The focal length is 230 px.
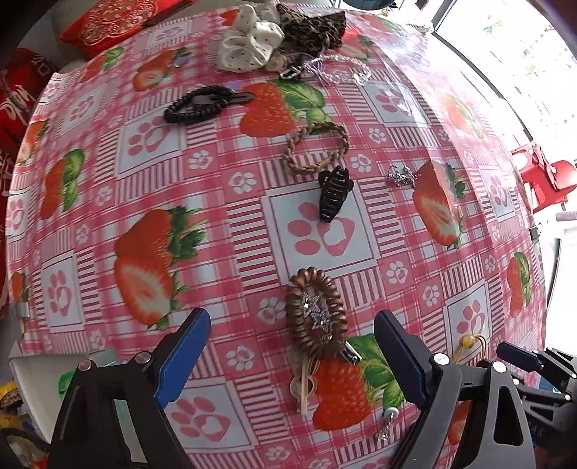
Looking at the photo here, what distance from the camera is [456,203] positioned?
0.18m

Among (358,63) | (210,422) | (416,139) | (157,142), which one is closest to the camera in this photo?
(210,422)

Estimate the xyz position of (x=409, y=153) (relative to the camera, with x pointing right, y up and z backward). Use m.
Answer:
(0.114, 0.078, -0.186)

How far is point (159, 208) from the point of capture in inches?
6.05

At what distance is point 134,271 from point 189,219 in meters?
0.06

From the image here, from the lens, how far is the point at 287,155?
0.16 metres

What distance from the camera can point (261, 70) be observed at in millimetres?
195

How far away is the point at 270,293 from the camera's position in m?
0.15

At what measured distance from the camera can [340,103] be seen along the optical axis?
19.2cm

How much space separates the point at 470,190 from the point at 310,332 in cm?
22.1

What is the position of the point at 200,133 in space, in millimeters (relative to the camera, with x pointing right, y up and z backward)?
(-74, 86, -171)

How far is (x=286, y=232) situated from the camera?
15.8 cm

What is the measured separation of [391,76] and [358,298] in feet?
0.87

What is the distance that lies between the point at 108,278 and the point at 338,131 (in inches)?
8.89

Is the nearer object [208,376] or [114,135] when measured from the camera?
[208,376]

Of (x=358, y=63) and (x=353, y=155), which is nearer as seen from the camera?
(x=353, y=155)

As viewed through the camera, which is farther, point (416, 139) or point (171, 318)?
point (416, 139)

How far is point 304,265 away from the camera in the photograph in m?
0.15

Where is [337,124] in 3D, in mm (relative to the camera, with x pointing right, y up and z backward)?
(41, 95, -177)

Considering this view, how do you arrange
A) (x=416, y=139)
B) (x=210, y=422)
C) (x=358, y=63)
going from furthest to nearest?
1. (x=358, y=63)
2. (x=416, y=139)
3. (x=210, y=422)

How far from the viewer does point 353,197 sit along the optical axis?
0.556ft

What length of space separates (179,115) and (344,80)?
171mm

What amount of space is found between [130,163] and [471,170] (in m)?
0.35
